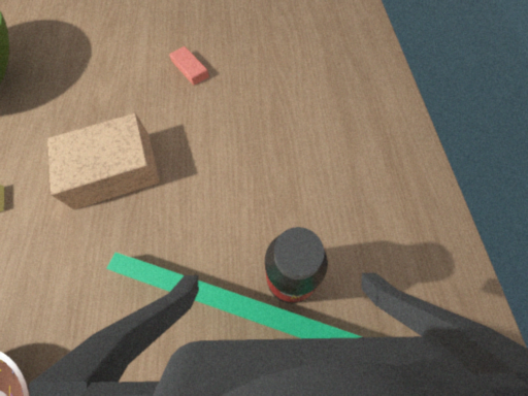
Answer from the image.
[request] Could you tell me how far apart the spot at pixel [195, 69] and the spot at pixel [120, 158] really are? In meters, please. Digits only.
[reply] 0.149
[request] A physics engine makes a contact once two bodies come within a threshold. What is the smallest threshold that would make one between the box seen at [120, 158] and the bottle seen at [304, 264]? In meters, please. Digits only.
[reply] 0.140
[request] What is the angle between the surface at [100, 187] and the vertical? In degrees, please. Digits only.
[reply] 0
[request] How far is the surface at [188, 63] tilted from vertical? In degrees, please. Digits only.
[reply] 89
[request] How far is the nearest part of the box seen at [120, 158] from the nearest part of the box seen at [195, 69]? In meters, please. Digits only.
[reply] 0.082
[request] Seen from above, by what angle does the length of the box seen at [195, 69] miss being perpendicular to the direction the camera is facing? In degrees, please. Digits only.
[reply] 53
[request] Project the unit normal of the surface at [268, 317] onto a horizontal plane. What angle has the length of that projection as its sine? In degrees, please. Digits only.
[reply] 0
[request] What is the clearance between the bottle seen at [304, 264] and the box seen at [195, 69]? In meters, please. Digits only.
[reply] 0.230
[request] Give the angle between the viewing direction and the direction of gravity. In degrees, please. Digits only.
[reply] 25
